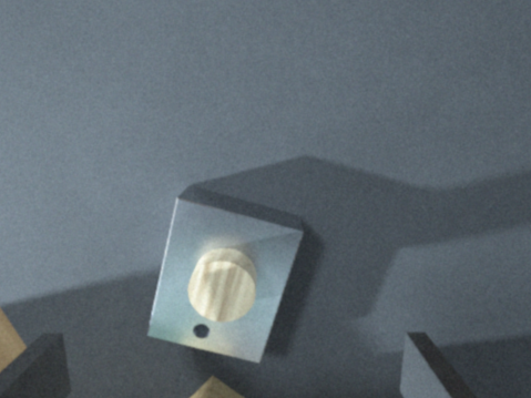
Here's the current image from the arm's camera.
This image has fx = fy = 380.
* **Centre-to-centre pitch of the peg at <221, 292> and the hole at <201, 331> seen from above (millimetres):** 27
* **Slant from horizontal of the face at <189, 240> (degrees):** 0
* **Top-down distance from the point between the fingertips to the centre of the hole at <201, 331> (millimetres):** 21
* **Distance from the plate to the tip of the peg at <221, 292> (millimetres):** 13
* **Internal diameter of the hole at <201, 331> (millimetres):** 7
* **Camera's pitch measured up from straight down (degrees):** 14
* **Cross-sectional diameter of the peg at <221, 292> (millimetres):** 24
